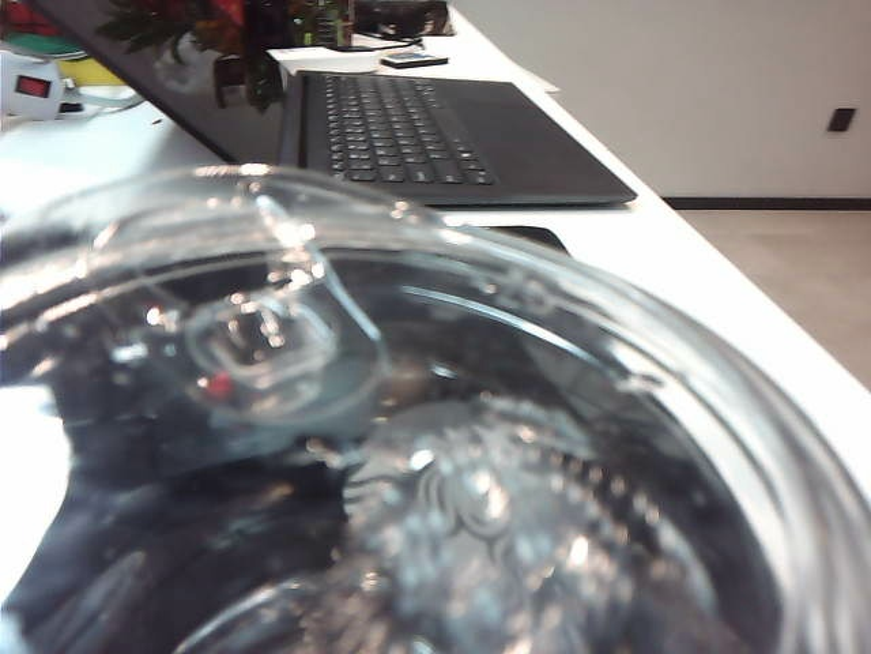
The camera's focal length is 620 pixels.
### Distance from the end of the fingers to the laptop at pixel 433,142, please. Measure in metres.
0.379

